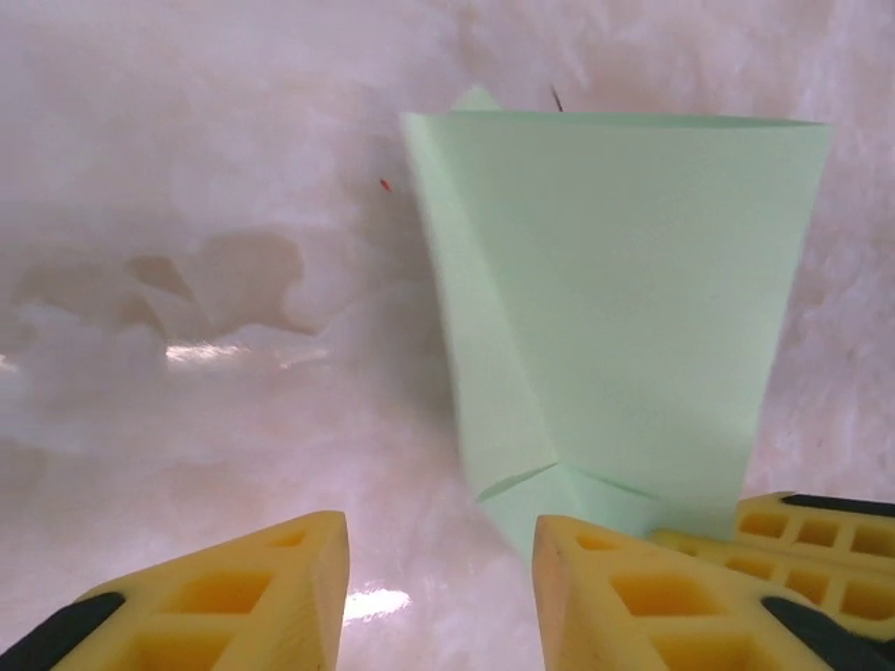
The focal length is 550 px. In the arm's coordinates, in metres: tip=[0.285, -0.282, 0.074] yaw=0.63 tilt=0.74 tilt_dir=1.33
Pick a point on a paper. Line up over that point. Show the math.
Paper: at (617, 252)
Going straight down, the gripper lands at: (307, 468)
Error right in the picture ~ 0.046 m
Error up in the picture ~ 0.053 m
Picture right, in the arm's axes = (cos(yaw), sin(yaw)) = (cos(0.63), sin(0.63)) = (0.808, 0.589)
Picture up, in the arm's axes = (-sin(yaw), cos(yaw)) = (-0.589, 0.808)
Move = error right * picture right + error up * picture up = 0.046 * (0.808, 0.589) + 0.053 * (-0.589, 0.808) = (0.006, 0.070) m
New position = tip + move = (0.285, -0.282) + (0.006, 0.070) = (0.291, -0.212) m
Distance to move = sqrt(0.006**2 + 0.070**2) = 0.070 m
Lined up to begin with (within 0.02 m)? 0.070 >= 0.02, so no
